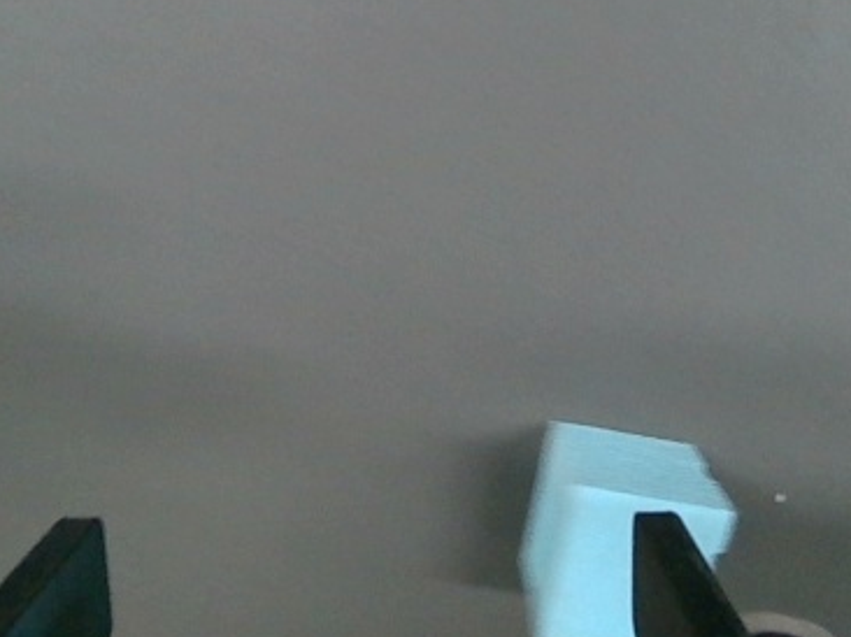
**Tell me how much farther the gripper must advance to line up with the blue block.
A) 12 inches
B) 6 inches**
B) 6 inches

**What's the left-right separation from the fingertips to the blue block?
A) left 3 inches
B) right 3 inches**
B) right 3 inches

